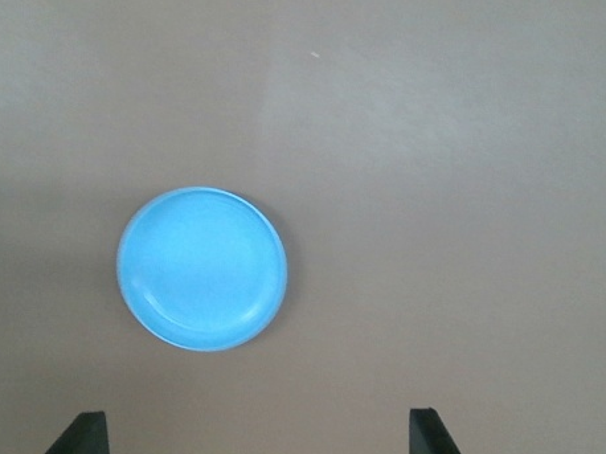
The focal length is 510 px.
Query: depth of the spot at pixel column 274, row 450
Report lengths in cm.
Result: 65.6
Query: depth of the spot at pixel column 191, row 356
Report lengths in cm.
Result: 63.8
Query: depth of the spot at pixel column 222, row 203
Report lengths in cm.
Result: 60.0
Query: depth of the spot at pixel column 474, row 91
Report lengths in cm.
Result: 59.4
